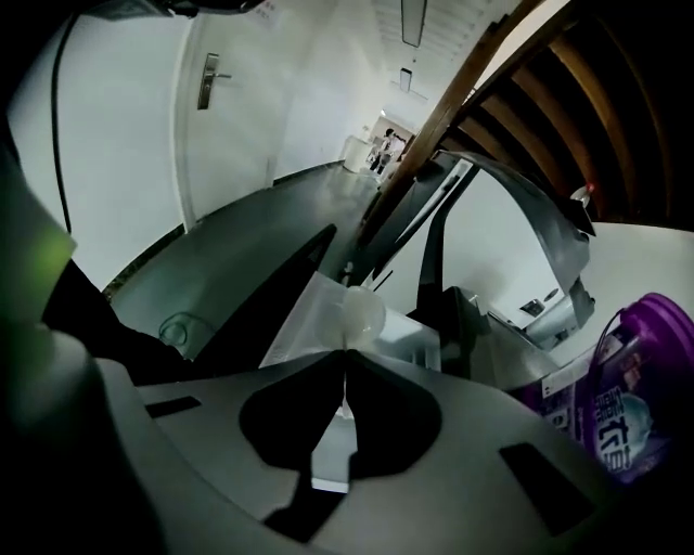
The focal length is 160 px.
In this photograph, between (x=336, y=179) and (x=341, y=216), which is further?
(x=336, y=179)

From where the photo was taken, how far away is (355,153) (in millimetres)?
3260

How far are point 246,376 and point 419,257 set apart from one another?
0.496 m

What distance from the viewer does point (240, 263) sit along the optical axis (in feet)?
3.305

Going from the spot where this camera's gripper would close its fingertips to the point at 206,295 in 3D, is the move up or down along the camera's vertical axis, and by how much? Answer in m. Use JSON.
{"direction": "down", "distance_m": 0.079}

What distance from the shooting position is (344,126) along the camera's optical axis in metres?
2.379

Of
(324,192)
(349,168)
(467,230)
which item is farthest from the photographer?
(349,168)

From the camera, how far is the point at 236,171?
1108 mm

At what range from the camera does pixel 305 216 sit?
163.8 cm

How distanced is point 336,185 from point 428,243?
2485 mm

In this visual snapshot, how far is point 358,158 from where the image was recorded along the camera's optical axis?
10.921ft

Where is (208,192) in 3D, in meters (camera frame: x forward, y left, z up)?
(0.964, 1.065, 0.620)

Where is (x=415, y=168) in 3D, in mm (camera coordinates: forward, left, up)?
(1109, -539, 821)

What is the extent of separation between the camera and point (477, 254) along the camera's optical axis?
0.321 meters

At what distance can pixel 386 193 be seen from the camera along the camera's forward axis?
1393mm

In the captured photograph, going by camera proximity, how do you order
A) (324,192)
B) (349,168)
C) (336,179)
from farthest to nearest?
1. (349,168)
2. (336,179)
3. (324,192)

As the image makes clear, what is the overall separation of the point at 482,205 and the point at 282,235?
4.461ft

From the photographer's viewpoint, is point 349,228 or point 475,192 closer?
point 475,192

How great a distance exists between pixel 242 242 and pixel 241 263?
0.215 metres

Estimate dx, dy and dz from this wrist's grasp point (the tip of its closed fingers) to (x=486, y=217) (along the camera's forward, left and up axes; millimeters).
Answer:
(195, -328, 181)

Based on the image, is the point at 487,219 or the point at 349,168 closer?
the point at 487,219

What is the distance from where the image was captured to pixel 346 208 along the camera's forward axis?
2.095 meters

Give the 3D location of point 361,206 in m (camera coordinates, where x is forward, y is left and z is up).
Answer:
(2.331, -0.213, 0.987)

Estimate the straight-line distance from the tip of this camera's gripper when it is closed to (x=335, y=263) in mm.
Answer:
1280

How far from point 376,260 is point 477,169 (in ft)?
1.639

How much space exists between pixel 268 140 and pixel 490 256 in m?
1.813

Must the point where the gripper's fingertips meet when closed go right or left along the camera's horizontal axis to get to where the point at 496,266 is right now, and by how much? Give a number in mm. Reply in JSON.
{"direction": "right", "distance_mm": 332}
